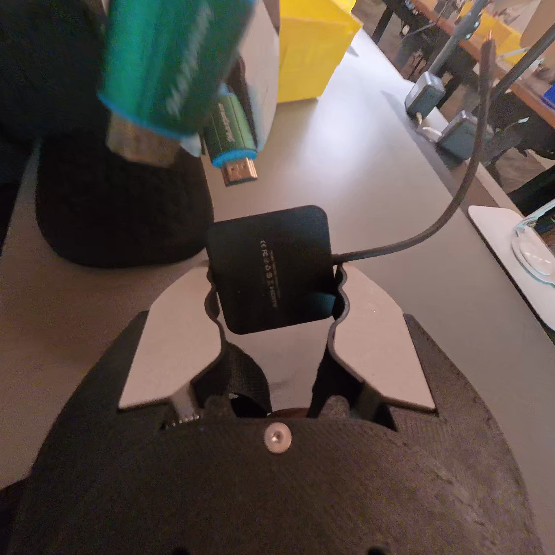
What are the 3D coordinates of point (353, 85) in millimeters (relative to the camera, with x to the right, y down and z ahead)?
(163, -411, 499)

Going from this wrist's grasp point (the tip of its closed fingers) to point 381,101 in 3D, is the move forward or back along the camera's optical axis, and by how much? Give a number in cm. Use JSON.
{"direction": "forward", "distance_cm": 36.6}

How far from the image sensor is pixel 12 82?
17.5cm

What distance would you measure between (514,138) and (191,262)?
2.001m

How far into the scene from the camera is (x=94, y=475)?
0.047 meters

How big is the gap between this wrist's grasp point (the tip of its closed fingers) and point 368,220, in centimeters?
20.9

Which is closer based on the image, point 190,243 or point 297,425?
point 297,425

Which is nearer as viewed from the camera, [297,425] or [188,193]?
[297,425]

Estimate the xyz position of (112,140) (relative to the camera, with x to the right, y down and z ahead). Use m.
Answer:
(-0.062, -0.051, 0.088)

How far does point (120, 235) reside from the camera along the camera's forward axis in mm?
173

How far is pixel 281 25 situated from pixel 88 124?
9.10 inches

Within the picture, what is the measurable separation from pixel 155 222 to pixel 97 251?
1.75 inches

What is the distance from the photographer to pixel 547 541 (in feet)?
0.614

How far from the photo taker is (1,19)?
15.3 centimetres

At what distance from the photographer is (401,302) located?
0.256 metres

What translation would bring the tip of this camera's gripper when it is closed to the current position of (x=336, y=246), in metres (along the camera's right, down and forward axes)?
(0.067, -0.027, 0.119)

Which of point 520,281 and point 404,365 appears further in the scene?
point 520,281

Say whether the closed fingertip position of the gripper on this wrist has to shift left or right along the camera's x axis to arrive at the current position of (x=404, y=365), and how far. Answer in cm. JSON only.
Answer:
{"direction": "right", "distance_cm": 3.8}

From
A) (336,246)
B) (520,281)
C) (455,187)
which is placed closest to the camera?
(336,246)

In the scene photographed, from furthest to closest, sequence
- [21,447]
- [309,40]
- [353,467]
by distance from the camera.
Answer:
[309,40], [21,447], [353,467]

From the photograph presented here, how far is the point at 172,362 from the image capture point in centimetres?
7.0

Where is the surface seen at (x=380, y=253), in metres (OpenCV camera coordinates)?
(0.058, -0.013, 0.131)

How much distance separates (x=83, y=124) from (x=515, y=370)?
515 millimetres

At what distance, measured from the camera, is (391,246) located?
5.28 inches

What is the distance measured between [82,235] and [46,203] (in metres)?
0.037

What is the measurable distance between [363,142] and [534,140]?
63.53 inches

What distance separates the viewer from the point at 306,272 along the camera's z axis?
4.67 inches
